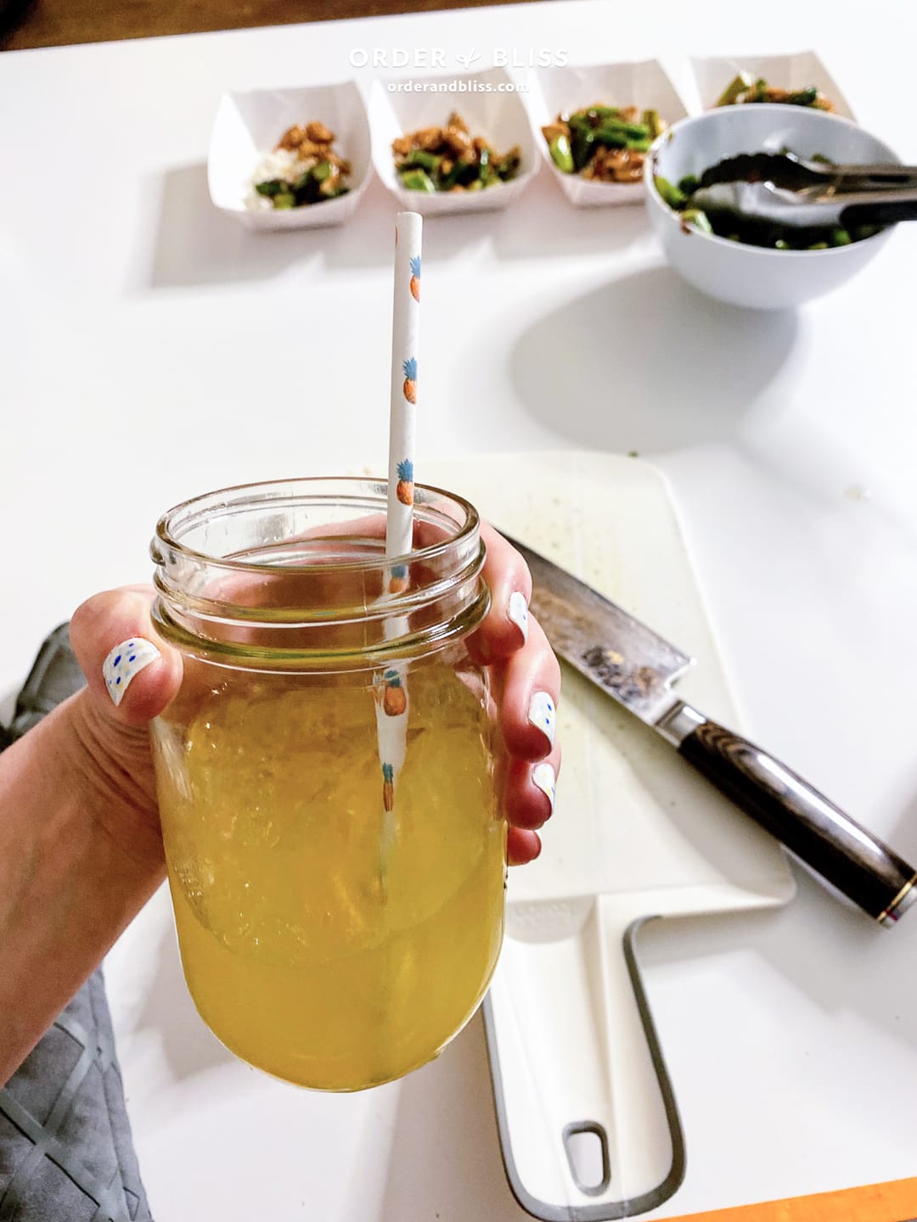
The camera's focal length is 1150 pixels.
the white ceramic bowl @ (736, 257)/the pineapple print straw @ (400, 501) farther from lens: The white ceramic bowl.
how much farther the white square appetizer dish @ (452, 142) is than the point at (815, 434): 8.9 cm.
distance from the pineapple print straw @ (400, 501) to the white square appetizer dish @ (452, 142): 39.5 cm.
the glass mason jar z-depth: 29.3 cm.
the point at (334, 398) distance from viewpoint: 54.3 cm.
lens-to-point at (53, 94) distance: 72.4 cm.
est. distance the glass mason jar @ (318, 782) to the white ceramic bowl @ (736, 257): 33.8 cm.
